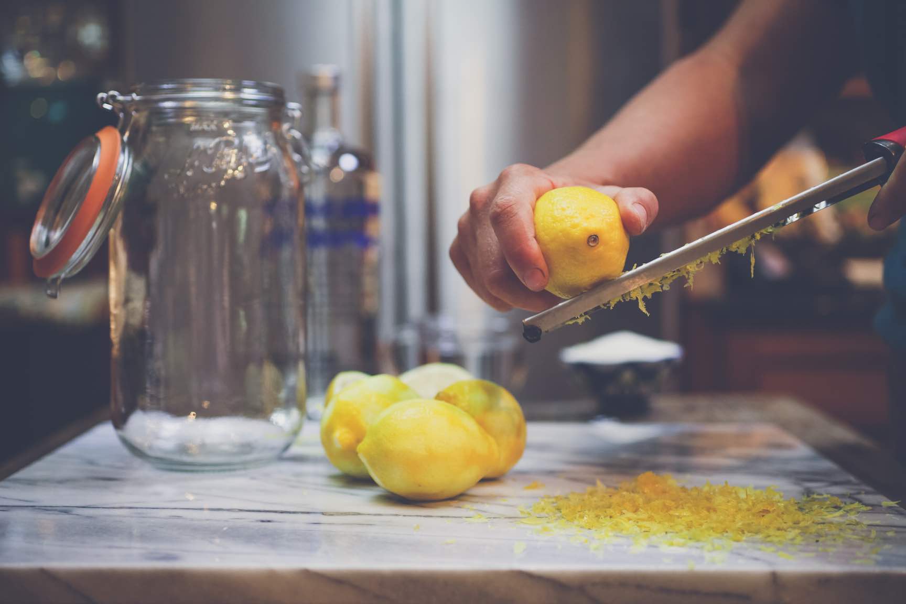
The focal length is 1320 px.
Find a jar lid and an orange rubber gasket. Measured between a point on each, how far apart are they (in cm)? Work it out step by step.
Jar lid: pixel (79, 207), depth ≈ 77.2 cm
Orange rubber gasket: pixel (86, 205), depth ≈ 76.8 cm
Offset in the image plane ≈ 0.5 cm
Depth offset = 77.2 − 76.8 = 0.4 cm
Straight-line distance = √(offset in the image plane² + depth offset²) = √(0.5² + 0.4²) = 0.6 cm
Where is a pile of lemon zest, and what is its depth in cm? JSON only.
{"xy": [702, 518], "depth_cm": 70.1}
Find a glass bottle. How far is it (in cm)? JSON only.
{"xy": [340, 245], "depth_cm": 117.0}
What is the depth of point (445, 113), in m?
1.64
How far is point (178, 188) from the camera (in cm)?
82.2
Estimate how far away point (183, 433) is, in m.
0.82
